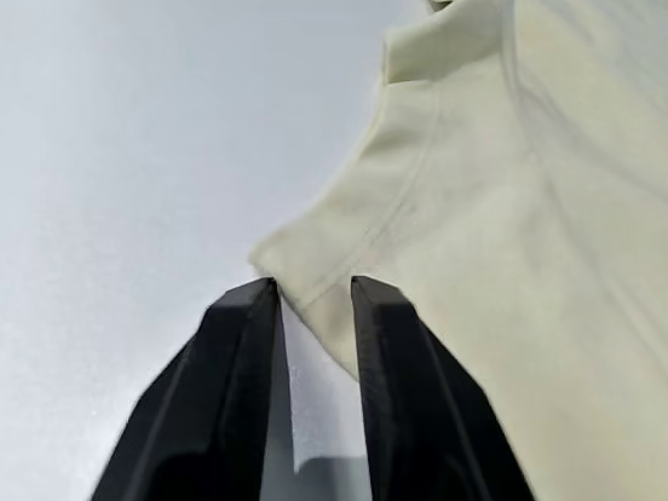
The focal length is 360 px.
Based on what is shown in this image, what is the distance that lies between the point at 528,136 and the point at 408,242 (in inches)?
3.30

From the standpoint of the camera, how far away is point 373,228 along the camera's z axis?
4.60 inches

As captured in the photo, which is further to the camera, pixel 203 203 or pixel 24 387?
pixel 203 203

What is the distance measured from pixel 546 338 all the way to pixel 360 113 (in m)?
0.103

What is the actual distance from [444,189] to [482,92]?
0.204 feet

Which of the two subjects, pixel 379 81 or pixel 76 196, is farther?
pixel 379 81

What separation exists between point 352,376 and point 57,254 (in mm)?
86

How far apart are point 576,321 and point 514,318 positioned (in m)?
0.021

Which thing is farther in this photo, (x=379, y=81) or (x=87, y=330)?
(x=379, y=81)

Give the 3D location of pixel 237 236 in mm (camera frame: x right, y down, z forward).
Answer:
(-29, -4, 111)

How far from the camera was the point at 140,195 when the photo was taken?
0.113 meters

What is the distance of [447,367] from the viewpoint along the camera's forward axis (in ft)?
0.207

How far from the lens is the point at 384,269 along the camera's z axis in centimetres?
11.0

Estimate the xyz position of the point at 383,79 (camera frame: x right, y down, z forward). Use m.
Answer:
(0.020, -0.069, 0.155)

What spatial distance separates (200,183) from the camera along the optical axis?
0.386 ft

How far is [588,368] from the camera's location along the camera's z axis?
105 mm

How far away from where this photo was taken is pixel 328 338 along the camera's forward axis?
0.098 meters

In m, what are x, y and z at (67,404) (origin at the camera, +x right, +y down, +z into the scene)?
(-0.062, 0.036, 0.084)

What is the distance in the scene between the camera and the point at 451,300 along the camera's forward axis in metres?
0.108

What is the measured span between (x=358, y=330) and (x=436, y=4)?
0.619 feet

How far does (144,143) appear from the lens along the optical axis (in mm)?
121
